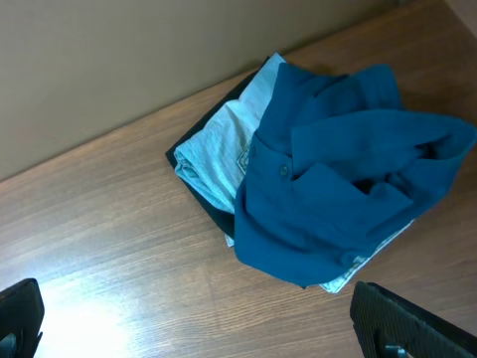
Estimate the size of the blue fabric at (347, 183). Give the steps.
True size ≈ 24.9 cm
Edges: (309, 284), (391, 69)
Size in pixels = sqrt((391 - 309)^2 + (284 - 69)^2) = 230 px
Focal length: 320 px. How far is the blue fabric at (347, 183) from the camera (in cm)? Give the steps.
Distance from the camera = focal length * true size / size in pixels = 320 * 24.9 / 230 = 34.6 cm
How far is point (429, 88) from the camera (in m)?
0.465
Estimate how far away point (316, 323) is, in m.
0.412
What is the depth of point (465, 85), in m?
0.452
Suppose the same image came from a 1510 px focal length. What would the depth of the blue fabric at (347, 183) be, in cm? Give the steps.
Distance from the camera = focal length * true size / size in pixels = 1510 * 24.9 / 230 = 163.5 cm
